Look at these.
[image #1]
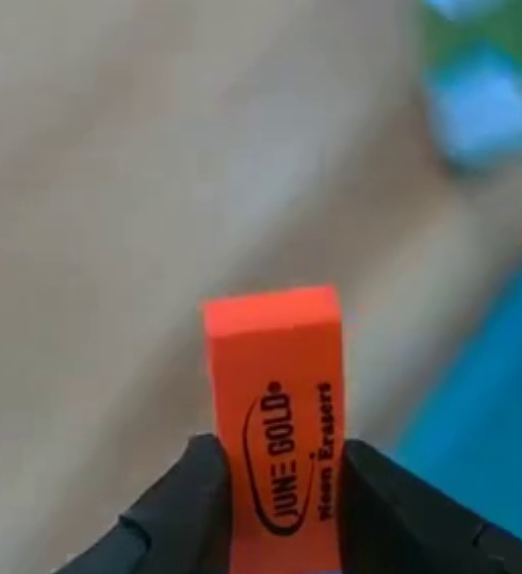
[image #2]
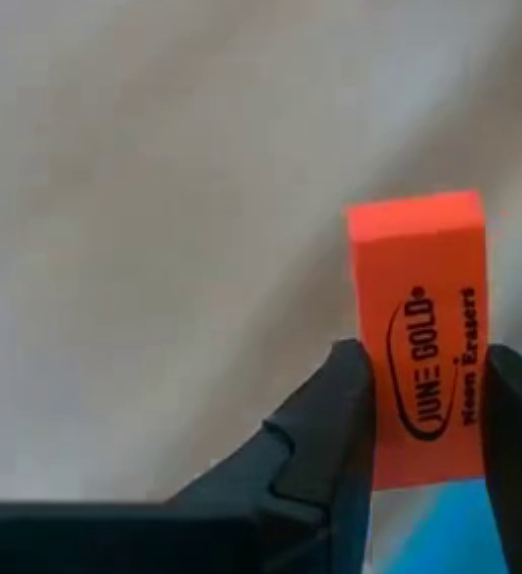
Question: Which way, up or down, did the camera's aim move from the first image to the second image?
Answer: Down

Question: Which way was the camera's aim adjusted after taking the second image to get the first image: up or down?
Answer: Up

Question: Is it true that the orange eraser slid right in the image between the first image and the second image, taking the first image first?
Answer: Yes

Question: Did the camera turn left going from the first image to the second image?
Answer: Yes

